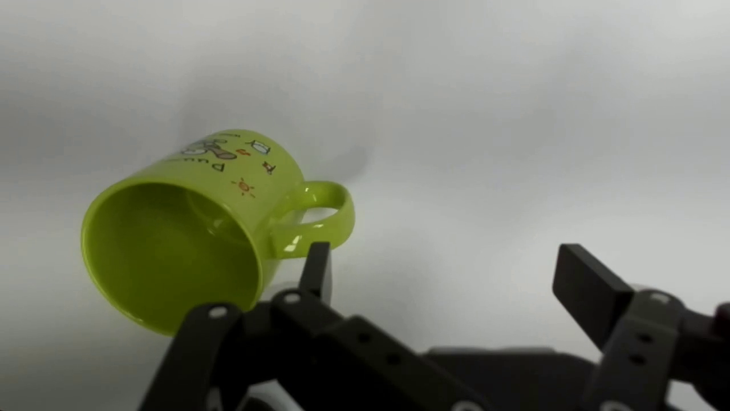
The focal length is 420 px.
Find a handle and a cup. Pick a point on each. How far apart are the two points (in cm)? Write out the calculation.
Handle: pixel (343, 220), depth ≈ 20.9 cm
Cup: pixel (171, 257), depth ≈ 24.9 cm
Difference in the image plane ≈ 10.6 cm
Depth difference = 24.9 - 20.9 = 4.0 cm
Distance = √(difference in the image plane² + depth difference²) = √(10.6² + 4.0²) = 11.3 cm
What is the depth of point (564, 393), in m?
0.084
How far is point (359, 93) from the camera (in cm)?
24.8
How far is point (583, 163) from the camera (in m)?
0.256
